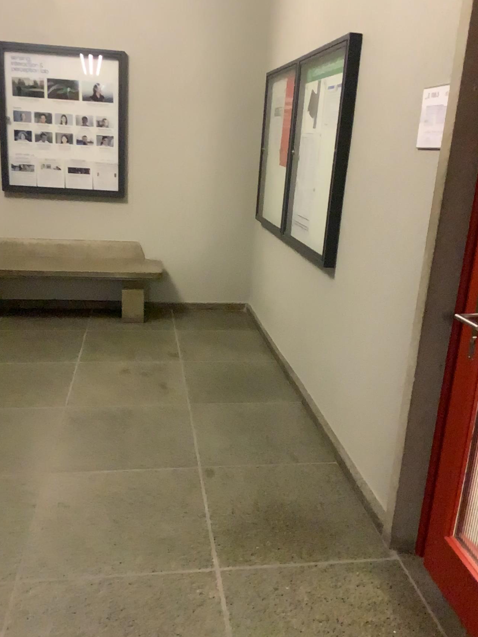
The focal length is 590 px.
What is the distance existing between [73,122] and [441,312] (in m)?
3.71

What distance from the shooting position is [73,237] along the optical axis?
493cm

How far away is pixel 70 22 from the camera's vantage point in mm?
4582

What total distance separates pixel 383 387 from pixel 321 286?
0.95 meters

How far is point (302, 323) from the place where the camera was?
3.66 metres

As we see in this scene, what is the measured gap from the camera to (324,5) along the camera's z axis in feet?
10.8

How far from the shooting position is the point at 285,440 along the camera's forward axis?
3075mm

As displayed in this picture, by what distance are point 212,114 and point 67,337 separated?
2191mm

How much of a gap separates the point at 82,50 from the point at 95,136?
662 millimetres

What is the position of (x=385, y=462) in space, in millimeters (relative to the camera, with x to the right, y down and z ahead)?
(597, 586, 2415)

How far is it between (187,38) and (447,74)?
3292mm

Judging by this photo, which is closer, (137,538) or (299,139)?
(137,538)

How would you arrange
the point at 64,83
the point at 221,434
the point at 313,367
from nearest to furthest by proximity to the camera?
the point at 221,434 → the point at 313,367 → the point at 64,83

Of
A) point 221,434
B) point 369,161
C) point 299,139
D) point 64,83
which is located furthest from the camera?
point 64,83

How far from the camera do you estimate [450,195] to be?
1939 millimetres

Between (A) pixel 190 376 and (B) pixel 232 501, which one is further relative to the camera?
(A) pixel 190 376

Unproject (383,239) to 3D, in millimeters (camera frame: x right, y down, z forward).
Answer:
(611, -334, 2496)

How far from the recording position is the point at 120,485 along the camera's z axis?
2.60 meters

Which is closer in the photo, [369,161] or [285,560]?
[285,560]

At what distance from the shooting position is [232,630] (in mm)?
1890

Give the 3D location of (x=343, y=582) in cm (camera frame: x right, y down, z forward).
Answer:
(37, 93, 211)

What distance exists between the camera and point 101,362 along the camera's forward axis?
392 centimetres

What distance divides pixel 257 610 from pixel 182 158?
3.78 metres
